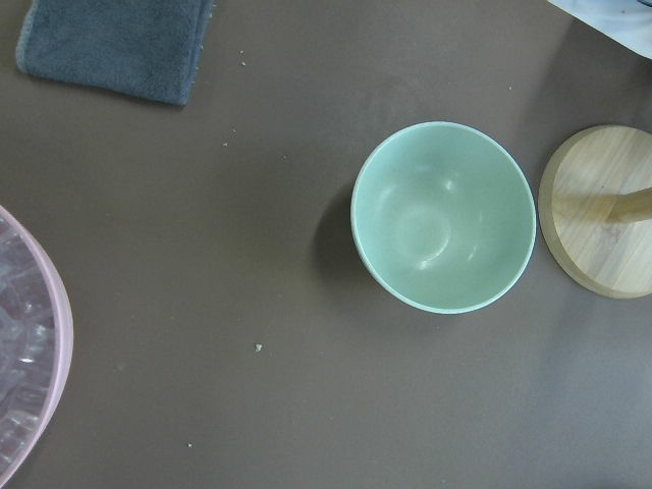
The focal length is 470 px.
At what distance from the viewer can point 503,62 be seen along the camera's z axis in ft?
1.35

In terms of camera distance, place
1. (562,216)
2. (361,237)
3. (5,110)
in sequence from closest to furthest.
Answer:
(361,237) < (5,110) < (562,216)

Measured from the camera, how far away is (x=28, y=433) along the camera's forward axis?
25.4 centimetres

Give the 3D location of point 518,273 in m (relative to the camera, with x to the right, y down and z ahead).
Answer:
(0.132, 0.021, 0.327)

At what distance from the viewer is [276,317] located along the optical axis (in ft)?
1.16

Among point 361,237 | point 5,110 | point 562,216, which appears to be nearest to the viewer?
point 361,237

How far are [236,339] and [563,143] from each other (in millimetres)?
320

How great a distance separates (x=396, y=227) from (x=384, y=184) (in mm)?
35

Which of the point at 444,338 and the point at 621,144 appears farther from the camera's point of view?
the point at 621,144

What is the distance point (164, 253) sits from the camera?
348 millimetres

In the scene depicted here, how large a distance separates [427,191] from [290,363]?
0.17 metres

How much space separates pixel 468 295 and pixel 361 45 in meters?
0.22

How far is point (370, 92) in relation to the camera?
0.39m

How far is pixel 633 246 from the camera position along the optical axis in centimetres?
39.6

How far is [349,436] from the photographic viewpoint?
0.35 m

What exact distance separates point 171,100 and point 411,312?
0.24m

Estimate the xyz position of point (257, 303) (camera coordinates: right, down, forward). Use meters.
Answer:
(-0.053, 0.045, 0.353)

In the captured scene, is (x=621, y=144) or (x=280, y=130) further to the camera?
(x=621, y=144)

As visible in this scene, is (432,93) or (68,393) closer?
(68,393)

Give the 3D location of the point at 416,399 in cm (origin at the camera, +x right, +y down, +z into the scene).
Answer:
(6.9, 12.1, 36.3)

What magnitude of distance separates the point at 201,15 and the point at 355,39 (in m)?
0.12

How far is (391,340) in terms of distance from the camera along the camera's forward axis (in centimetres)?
36.6

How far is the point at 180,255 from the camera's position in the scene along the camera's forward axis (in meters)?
0.35
